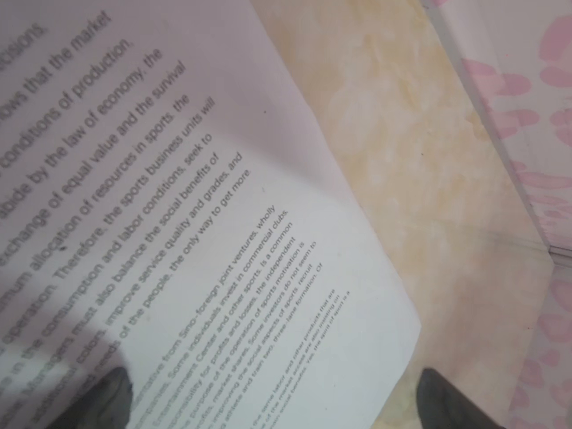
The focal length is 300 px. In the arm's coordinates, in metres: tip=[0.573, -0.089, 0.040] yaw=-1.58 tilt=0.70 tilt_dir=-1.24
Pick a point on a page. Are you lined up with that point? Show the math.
Page: at (108, 210)
Going straight down, the gripper lands at: (220, 338)
Offset right in the image ≈ -0.033 m
Offset up in the image ≈ 0.054 m
Image right, in the arm's axes = (cos(yaw), sin(yaw)) = (cos(-1.58), sin(-1.58)) = (-0.009, -1.000)
Image up, in the arm's axes = (-sin(yaw), cos(yaw)) = (1.000, -0.009)
Move = offset right × image right + offset up × image up = -0.033 × (-0.009, -1.000) + 0.054 × (1.000, -0.009) = (0.054, 0.033) m
Goal = tip + move = (0.573, -0.089) + (0.054, 0.033) = (0.627, -0.056) m
Length of the move = √(0.054² + 0.033²) = 0.063 m
Lined up (within 0.02 m)? 0.063 ≥ 0.02, so no
